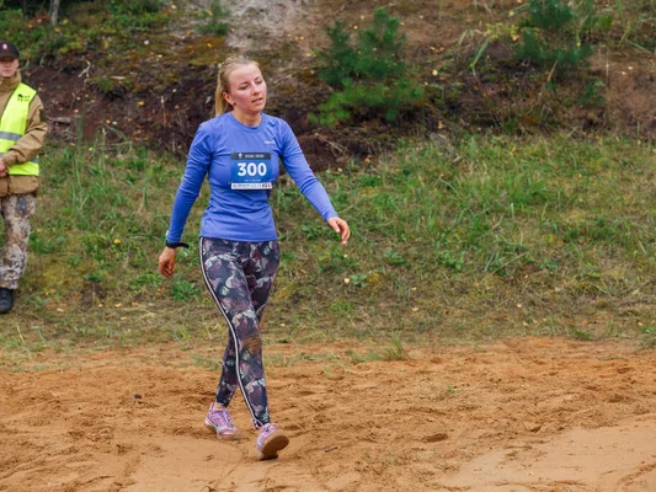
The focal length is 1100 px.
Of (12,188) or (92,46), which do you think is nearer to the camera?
(12,188)

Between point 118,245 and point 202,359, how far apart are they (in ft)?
8.17

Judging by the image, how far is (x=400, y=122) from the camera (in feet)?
39.6

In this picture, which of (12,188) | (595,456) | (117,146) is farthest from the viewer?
(117,146)

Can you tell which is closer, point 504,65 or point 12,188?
point 12,188

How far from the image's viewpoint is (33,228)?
35.0 feet

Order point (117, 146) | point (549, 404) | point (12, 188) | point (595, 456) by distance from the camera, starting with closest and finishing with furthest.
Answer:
point (595, 456), point (549, 404), point (12, 188), point (117, 146)

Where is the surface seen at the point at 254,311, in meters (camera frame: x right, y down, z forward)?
(-0.38, 0.34, 5.61)

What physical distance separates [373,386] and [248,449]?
1.61m

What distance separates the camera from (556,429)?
5.92 meters

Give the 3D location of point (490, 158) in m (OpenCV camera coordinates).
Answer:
(1.70, -0.92, 11.46)

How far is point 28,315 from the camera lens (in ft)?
31.0

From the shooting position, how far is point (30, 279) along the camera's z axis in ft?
32.5

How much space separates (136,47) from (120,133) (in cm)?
160

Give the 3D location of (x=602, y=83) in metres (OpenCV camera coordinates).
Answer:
(3.11, -1.85, 12.43)

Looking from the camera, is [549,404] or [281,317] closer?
[549,404]

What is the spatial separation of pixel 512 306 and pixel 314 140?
331 cm

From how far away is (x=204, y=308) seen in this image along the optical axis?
31.5 ft

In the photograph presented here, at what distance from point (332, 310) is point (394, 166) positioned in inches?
97.3

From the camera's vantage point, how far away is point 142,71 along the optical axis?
1276cm

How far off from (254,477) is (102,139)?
24.5ft

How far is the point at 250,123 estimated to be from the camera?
568 centimetres

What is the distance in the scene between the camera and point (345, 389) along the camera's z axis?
721 cm
